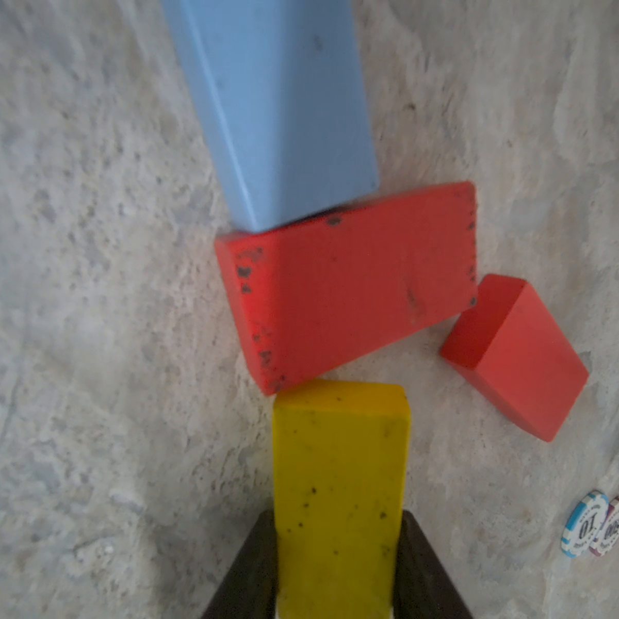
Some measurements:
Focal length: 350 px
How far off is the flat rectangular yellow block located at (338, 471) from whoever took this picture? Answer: 77 mm
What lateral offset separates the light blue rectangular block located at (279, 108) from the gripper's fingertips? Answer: 10 mm left
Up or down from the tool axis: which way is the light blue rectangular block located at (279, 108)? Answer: up
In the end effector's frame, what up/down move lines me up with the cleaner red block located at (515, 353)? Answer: 34 mm up
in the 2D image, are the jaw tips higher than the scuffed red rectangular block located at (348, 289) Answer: no
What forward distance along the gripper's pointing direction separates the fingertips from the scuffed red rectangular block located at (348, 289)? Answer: 5 mm
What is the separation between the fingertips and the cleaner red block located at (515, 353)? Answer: 70 mm
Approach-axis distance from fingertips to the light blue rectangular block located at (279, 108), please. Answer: 5 mm
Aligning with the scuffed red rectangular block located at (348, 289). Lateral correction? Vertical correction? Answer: 3 mm right; 62 mm up
